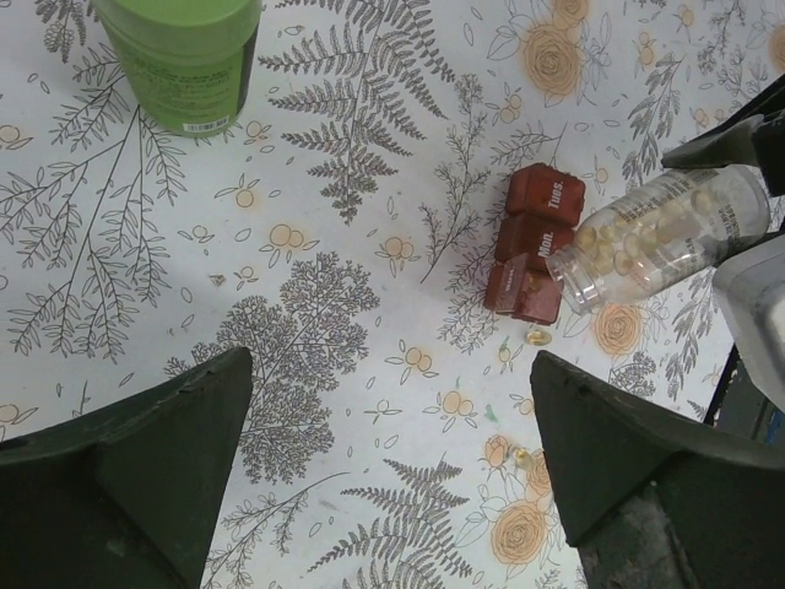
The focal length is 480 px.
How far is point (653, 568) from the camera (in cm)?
7.9
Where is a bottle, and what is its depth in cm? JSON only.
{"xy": [688, 220], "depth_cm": 21.5}
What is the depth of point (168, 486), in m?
0.096
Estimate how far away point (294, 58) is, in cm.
23.7
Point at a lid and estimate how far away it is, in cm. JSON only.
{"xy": [173, 27], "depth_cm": 12.5}
